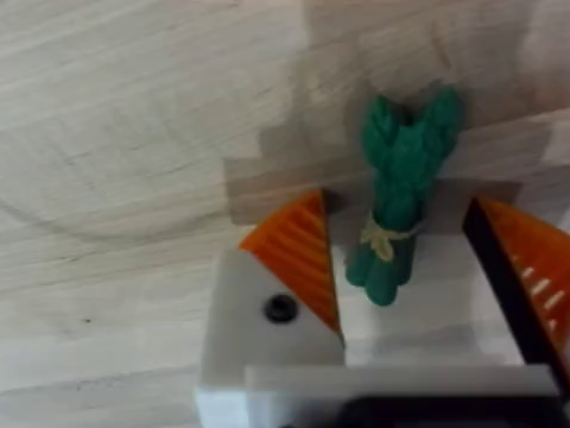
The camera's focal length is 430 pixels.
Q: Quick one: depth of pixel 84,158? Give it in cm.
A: Approximately 17.3 cm
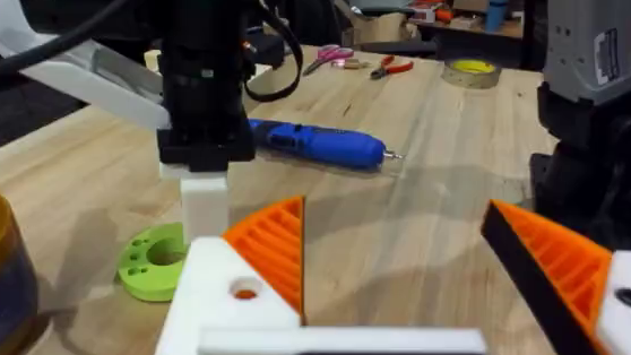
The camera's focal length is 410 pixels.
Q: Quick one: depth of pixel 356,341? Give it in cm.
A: Approximately 10.5 cm
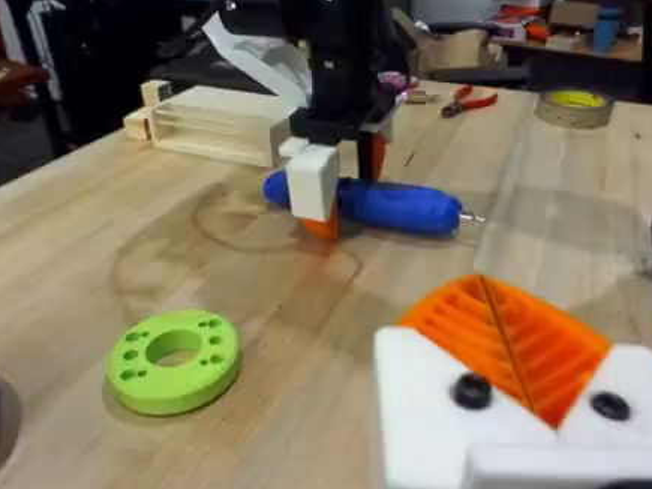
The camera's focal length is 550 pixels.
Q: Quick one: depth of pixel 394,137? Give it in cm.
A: Approximately 75.0 cm
